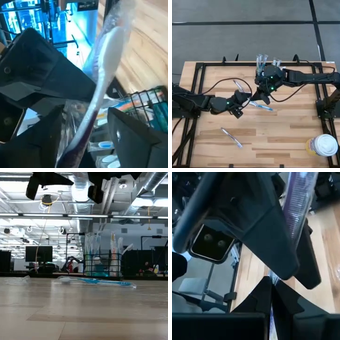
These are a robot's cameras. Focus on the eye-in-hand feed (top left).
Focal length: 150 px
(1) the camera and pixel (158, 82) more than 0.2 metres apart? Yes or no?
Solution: Yes
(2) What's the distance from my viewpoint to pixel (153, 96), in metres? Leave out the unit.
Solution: 0.39
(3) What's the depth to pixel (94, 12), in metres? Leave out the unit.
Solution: 2.97
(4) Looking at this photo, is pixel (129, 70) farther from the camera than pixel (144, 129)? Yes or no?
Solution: Yes
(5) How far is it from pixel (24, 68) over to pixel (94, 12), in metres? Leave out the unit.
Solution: 3.17
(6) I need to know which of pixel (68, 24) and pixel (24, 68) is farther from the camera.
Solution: pixel (68, 24)
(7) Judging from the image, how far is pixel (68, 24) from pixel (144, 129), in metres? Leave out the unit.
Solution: 4.98
